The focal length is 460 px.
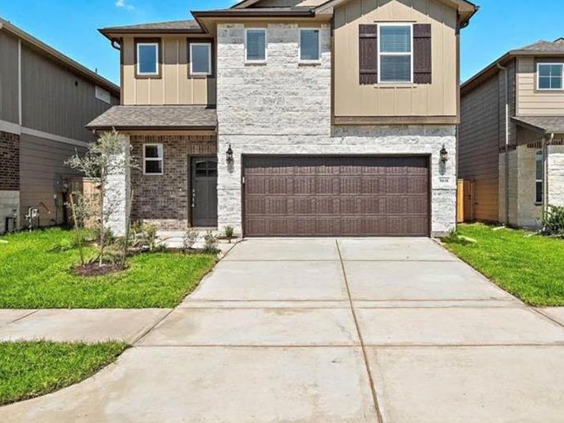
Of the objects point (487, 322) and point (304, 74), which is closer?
point (487, 322)

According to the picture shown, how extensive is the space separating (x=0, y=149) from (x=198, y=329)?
3.06m

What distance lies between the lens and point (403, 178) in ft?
39.2

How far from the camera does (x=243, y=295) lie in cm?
679

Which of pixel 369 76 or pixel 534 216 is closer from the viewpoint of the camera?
pixel 369 76

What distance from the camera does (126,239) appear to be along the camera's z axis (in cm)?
914

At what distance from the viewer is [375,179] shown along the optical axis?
12.0 metres

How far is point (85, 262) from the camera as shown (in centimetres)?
855

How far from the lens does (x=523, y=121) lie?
13.7m

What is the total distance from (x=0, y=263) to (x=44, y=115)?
3049mm

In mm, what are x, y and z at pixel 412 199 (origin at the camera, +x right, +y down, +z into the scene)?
(3440, -312, 11949)

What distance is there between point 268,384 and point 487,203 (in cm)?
1494

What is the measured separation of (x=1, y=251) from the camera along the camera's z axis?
471cm

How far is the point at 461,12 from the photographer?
37.4ft

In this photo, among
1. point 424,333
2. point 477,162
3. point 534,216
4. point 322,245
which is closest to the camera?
point 424,333

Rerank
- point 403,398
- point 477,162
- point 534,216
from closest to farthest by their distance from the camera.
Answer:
point 403,398 → point 534,216 → point 477,162

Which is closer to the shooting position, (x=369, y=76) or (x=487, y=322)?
(x=487, y=322)

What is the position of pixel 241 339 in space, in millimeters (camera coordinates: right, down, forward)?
(-414, 1318, 4866)

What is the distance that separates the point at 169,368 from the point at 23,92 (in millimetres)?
3874

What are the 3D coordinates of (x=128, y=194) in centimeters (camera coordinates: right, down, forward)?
(-409, -48, 1280)

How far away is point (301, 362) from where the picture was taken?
4157 mm

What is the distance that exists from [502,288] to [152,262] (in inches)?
239

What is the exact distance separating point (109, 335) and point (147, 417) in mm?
2007
